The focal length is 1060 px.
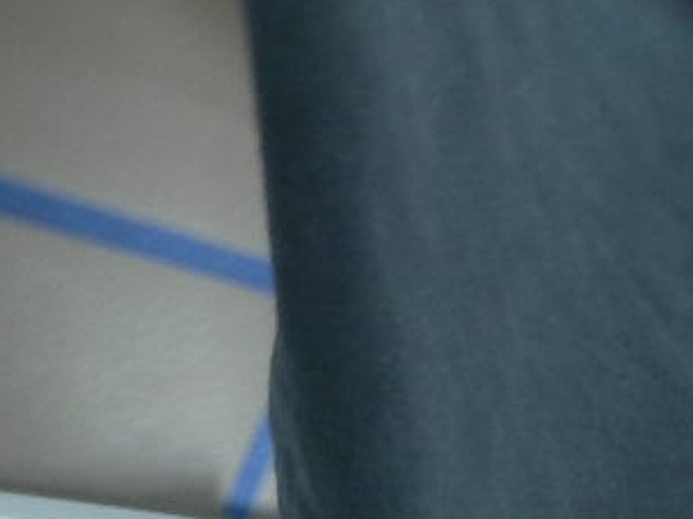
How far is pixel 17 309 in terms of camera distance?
0.28 meters

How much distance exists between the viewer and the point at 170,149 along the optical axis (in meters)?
0.28

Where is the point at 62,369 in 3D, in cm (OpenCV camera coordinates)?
(-7.6, 3.0, 29.0)

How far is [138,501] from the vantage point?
312 mm

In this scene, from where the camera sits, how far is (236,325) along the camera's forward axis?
0.31 metres

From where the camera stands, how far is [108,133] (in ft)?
0.90

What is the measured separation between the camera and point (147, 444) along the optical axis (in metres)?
0.31

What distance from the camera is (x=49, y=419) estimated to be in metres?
0.29

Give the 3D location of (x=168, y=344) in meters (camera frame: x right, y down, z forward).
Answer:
(-0.050, 0.024, 0.301)

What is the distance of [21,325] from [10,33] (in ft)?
0.25

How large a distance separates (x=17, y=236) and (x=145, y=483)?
8.4 centimetres

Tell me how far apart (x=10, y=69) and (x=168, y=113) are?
41 mm

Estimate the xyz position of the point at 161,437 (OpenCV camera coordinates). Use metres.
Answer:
(-0.053, 0.051, 0.309)

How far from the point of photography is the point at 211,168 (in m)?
0.29

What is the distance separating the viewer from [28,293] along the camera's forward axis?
27.9cm
